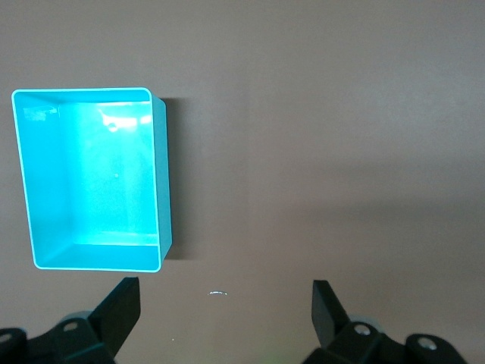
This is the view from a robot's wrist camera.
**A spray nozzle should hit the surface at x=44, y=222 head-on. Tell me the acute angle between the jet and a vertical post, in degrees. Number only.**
84

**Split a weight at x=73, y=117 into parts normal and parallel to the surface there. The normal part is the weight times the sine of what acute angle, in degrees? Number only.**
90

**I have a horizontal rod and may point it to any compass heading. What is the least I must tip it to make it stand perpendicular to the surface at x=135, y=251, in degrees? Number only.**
5

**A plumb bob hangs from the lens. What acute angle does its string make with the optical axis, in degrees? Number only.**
10

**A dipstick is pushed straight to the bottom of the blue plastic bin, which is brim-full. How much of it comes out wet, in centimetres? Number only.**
10

